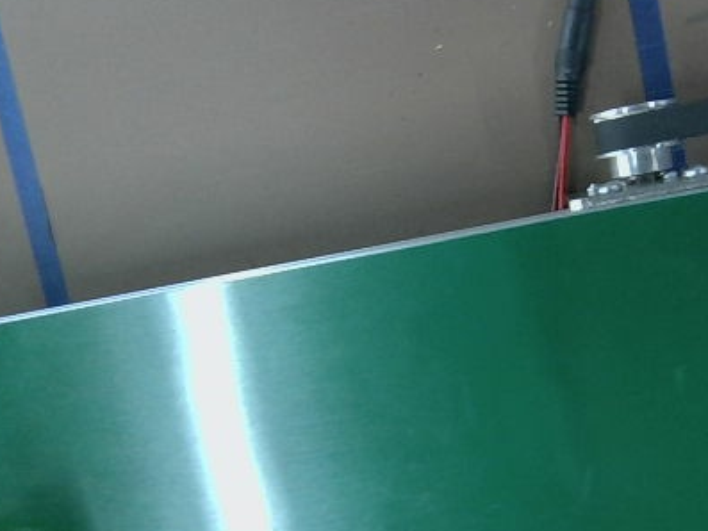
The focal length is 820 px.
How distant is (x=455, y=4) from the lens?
0.983ft

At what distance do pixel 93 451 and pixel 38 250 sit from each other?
0.352 ft

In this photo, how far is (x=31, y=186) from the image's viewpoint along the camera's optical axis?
1.120 feet

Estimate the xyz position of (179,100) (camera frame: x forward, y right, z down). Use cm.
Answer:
(32.5, -6.6, -6.2)

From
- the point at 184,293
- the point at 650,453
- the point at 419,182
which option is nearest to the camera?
the point at 650,453

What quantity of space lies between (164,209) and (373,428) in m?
0.134

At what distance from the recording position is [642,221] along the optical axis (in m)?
0.223

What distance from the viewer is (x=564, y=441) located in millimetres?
234

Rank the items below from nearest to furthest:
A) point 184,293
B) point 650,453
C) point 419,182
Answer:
point 650,453
point 184,293
point 419,182

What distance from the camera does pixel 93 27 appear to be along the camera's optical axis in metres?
0.330

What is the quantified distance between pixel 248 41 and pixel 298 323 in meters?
0.123

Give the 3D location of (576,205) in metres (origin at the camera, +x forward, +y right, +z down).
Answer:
(0.233, 0.064, -0.017)

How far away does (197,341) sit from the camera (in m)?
0.258

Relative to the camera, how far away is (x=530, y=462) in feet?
0.776

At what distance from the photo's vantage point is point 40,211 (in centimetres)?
34.2

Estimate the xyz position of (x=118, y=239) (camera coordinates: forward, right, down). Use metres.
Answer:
(0.335, -0.092, -0.010)

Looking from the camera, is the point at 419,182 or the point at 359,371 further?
the point at 419,182

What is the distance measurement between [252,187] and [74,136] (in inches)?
2.90

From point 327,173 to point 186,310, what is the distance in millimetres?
85

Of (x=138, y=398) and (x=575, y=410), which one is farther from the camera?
(x=138, y=398)

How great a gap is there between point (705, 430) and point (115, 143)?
0.238 m

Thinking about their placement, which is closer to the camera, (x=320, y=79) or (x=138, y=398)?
(x=138, y=398)

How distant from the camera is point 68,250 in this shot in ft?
1.117
